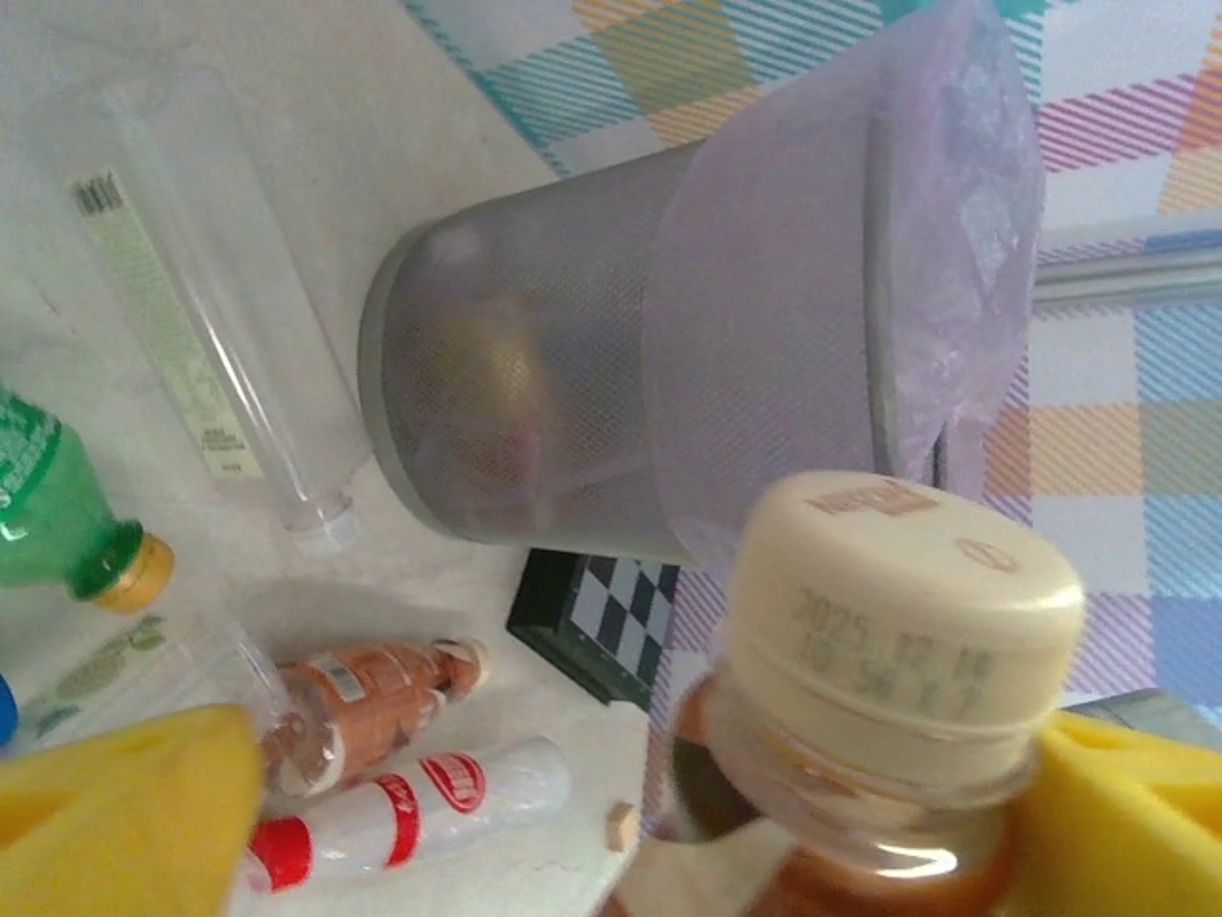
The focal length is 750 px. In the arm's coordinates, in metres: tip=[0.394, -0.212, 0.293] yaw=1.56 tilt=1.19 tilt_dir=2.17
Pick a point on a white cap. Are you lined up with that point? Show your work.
White cap: at (905, 621)
Going straight down, the gripper lands: left of the image
Gap right in the image: about -0.016 m, after correcting for the viewing angle (in raw pixels, the point is right of the landing spot)
Gap up in the image: about 0.018 m
Image right, in the arm's axes = (cos(yaw), sin(yaw)) = (cos(1.56), sin(1.56)) = (0.011, 1.000)
Image up, in the arm's axes = (-sin(yaw), cos(yaw)) = (-1.000, 0.011)
Move = gap right * image right + gap up * image up = -0.016 * (0.011, 1.000) + 0.018 * (-1.000, 0.011) = (-0.018, -0.016) m
Goal = tip + move = (0.394, -0.212) + (-0.018, -0.016) = (0.376, -0.228) m
Length of the move = sqrt((-0.018)^2 + (-0.016)^2) = 0.024 m
Lined up (within 0.02 m)? 0.024 >= 0.02, so no
